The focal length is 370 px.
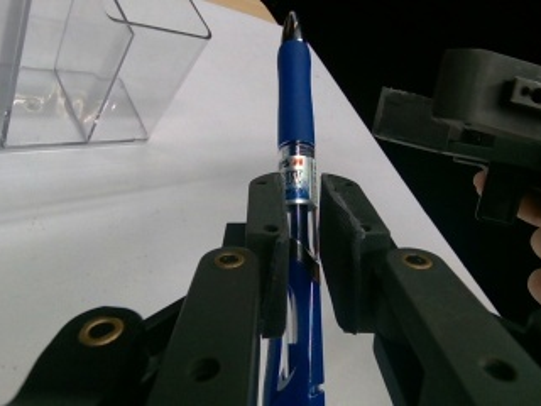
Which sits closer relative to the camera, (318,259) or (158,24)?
(318,259)

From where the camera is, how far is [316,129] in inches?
15.28

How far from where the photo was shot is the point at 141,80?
0.19 m

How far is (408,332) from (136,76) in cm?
17.4

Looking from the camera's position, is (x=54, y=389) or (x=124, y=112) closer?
(x=54, y=389)

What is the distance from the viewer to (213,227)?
236 millimetres

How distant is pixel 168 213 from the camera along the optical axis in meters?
0.22

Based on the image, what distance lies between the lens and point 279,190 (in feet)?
0.30

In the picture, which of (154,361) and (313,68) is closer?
(154,361)

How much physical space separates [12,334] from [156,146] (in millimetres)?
135

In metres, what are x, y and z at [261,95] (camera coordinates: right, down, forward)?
(-0.009, -0.104, 0.357)

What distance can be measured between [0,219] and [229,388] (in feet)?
0.55

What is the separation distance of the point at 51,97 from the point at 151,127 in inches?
2.66

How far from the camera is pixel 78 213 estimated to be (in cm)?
18.8

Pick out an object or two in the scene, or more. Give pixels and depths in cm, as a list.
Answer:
- blue pen (295,102): 10.3 cm

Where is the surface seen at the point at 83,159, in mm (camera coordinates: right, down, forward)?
(-105, -24, 206)

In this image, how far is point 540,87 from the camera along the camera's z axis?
11.5 cm

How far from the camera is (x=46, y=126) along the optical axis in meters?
0.18
